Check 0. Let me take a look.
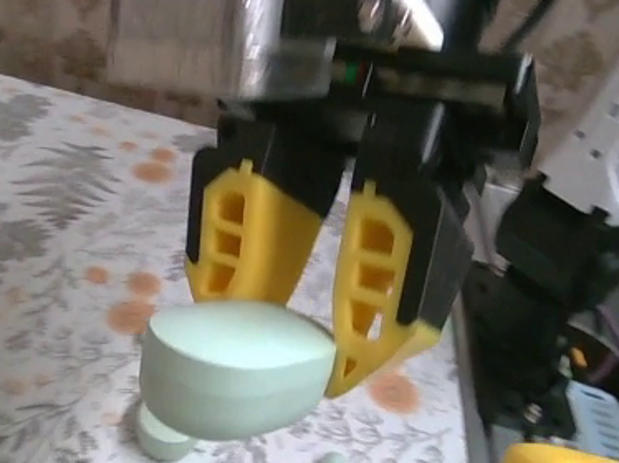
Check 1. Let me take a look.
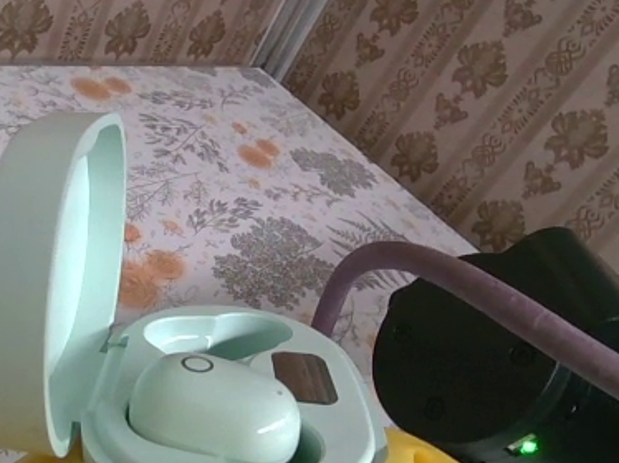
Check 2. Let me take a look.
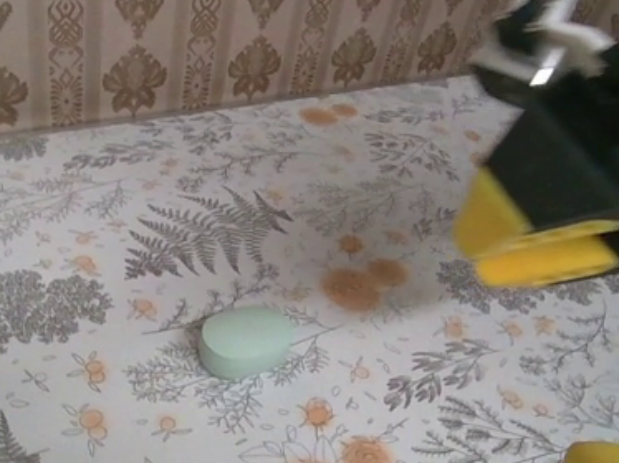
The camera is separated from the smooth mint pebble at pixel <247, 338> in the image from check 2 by 39.2 cm.
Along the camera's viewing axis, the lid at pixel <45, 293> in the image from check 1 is 6.1 cm out.
